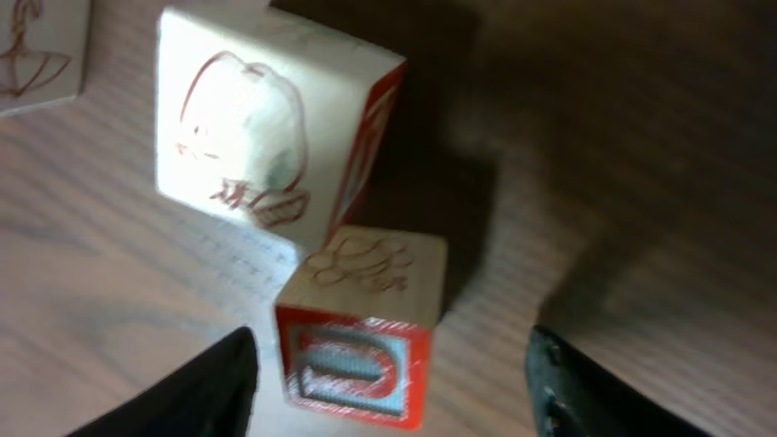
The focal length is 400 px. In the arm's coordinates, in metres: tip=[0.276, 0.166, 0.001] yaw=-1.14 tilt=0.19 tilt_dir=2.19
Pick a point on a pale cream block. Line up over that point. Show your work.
Pale cream block: at (44, 24)
Where the gripper would land: (383, 361)
Offset right in the image ≈ -0.069 m
Offset up in the image ≈ 0.072 m
Image right, in the arm's axes = (cos(yaw), sin(yaw)) = (cos(-1.14), sin(-1.14)) = (0.418, -0.909)
Image up, in the arm's axes = (-sin(yaw), cos(yaw)) = (0.909, 0.418)
Move = offset right · image right + offset up · image up = -0.069 · (0.418, -0.909) + 0.072 · (0.909, 0.418) = (0.037, 0.093) m
Goal = tip + move = (0.276, 0.166) + (0.037, 0.093) = (0.313, 0.259) m
Distance to move = √(0.037² + 0.093²) = 0.100 m
Lined up already (within 0.02 m)? 0.100 ≥ 0.02, so no
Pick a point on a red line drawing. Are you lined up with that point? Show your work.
Red line drawing: at (368, 261)
Where the gripper would land: (383, 361)
Offset right in the image ≈ -0.003 m
Offset up in the image ≈ 0.029 m
Image right, in the arm's axes = (cos(yaw), sin(yaw)) = (cos(-1.14), sin(-1.14)) = (0.418, -0.909)
Image up, in the arm's axes = (-sin(yaw), cos(yaw)) = (0.909, 0.418)
Move = offset right · image right + offset up · image up = -0.003 · (0.418, -0.909) + 0.029 · (0.909, 0.418) = (0.025, 0.015) m
Goal = tip + move = (0.276, 0.166) + (0.025, 0.015) = (0.301, 0.181) m
Distance to move = √(0.025² + 0.015²) = 0.029 m
Lined up (within 0.02 m)? 0.029 ≥ 0.02, so no
